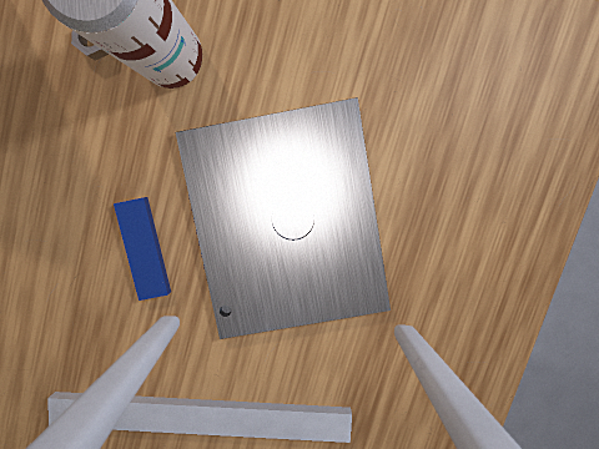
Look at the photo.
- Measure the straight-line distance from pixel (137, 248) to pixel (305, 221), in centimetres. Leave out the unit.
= 14.6
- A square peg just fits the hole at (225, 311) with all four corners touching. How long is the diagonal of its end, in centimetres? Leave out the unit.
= 1.0
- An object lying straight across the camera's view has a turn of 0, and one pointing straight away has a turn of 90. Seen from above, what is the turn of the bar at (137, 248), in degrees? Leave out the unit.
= 79
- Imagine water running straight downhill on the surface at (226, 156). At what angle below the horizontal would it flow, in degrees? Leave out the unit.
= 0
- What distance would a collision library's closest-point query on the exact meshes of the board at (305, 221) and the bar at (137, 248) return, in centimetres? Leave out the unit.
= 3.6
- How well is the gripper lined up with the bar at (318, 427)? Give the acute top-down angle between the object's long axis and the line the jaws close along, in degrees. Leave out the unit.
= 1
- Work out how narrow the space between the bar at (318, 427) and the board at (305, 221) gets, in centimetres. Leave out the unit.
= 6.4
